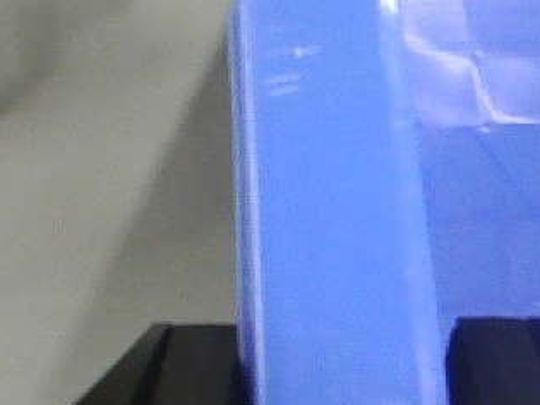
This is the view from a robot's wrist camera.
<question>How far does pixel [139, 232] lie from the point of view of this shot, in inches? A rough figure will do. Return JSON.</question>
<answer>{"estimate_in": 53}</answer>
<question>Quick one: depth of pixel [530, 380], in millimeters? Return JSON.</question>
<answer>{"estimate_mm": 95}</answer>
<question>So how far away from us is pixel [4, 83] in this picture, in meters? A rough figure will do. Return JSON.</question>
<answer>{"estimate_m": 1.41}</answer>
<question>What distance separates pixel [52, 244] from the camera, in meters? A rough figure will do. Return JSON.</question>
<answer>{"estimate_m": 1.33}</answer>
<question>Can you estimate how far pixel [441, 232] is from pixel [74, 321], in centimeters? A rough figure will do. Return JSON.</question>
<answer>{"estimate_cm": 109}</answer>
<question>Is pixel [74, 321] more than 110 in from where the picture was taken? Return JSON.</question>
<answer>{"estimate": false}</answer>
